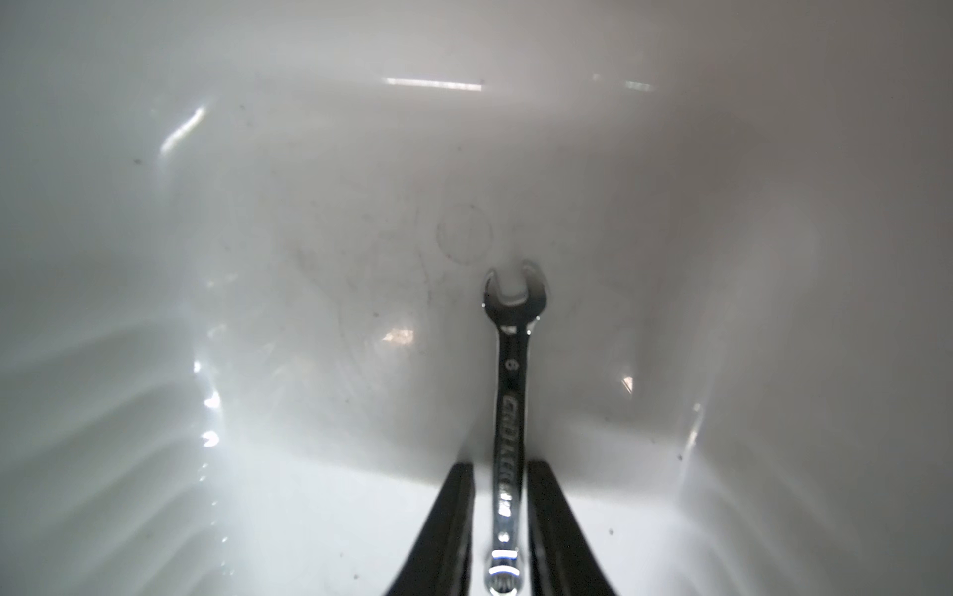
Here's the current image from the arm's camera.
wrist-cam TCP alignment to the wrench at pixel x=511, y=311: Right: 1cm / up: 5cm
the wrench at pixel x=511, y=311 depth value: 7cm
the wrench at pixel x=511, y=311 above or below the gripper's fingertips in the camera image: Above
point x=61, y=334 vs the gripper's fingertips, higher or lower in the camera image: Higher
